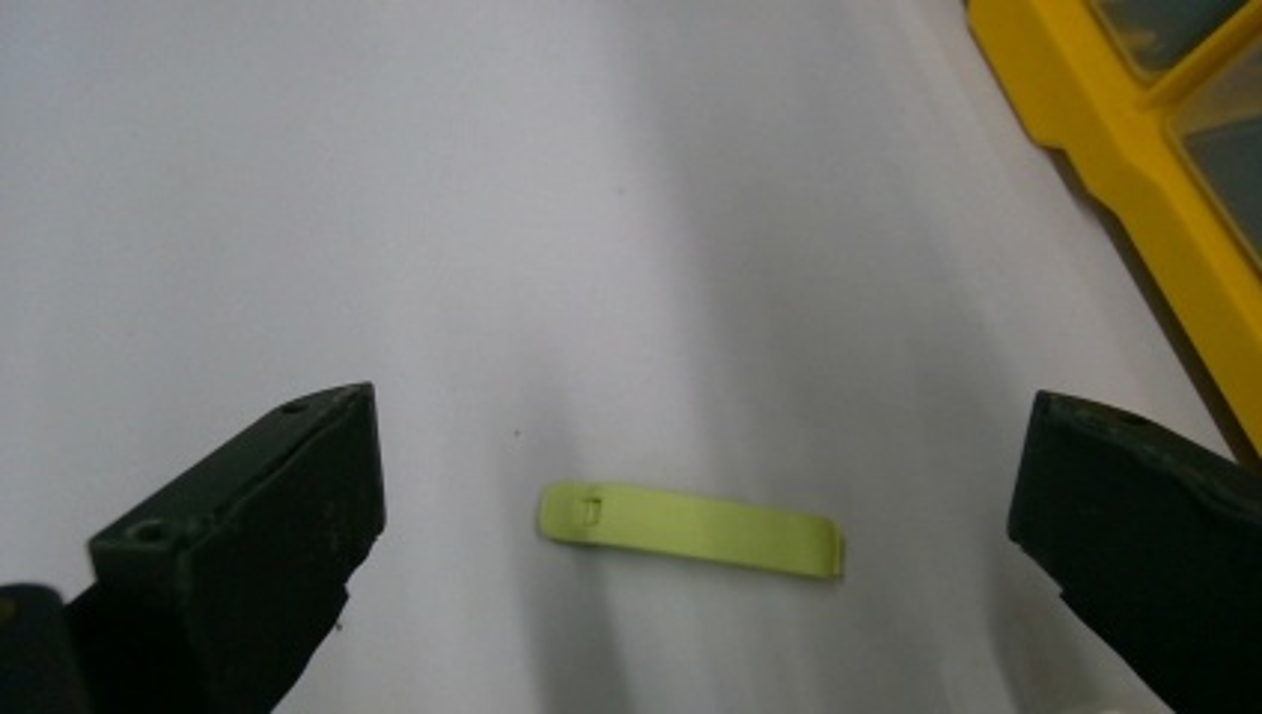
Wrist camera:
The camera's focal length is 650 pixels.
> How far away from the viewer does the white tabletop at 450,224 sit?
approx. 17.2 cm
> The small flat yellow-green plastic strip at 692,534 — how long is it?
approx. 6.8 cm
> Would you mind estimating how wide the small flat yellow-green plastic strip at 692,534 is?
approx. 1.4 cm
